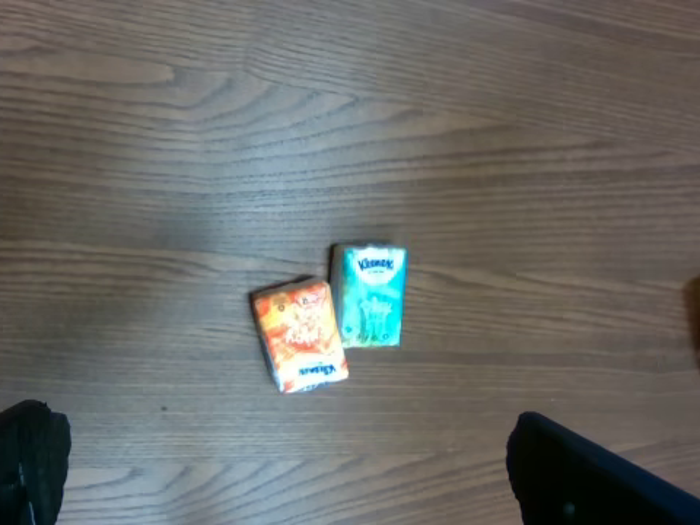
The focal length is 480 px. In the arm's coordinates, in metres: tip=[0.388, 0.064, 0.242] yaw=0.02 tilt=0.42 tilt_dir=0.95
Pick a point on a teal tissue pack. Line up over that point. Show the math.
Teal tissue pack: at (368, 264)
Spot straight below the gripper: (193, 267)
Offset right in the image ~ 0.119 m
Offset up in the image ~ 0.004 m
Image right, in the arm's axes = (cos(yaw), sin(yaw)) = (cos(0.02), sin(0.02)) = (1.000, 0.020)
Image up, in the arm's axes = (-sin(yaw), cos(yaw)) = (-0.020, 1.000)
Move = offset right * image right + offset up * image up = 0.119 * (1.000, 0.020) + 0.004 * (-0.020, 1.000) = (0.119, 0.006) m
Goal = tip + move = (0.388, 0.064) + (0.119, 0.006) = (0.507, 0.070) m
Distance to move = sqrt(0.119**2 + 0.006**2) = 0.119 m
Lined up before moving (within 0.02 m)? 0.119 >= 0.02, so no
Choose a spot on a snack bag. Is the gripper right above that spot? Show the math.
Snack bag: at (293, 311)
Spot straight below the gripper: (193, 267)
Offset right in the image ~ 0.065 m
Offset up in the image ~ -0.027 m
Image right, in the arm's axes = (cos(yaw), sin(yaw)) = (cos(0.02), sin(0.02)) = (1.000, 0.020)
Image up, in the arm's axes = (-sin(yaw), cos(yaw)) = (-0.020, 1.000)
Move = offset right * image right + offset up * image up = 0.065 * (1.000, 0.020) + (-0.027) * (-0.020, 1.000) = (0.066, -0.026) m
Goal = tip + move = (0.388, 0.064) + (0.066, -0.026) = (0.454, 0.038) m
Distance to move = sqrt(0.066**2 + (-0.026)**2) = 0.071 m
Lined up (within 0.02 m)? 0.071 >= 0.02, so no
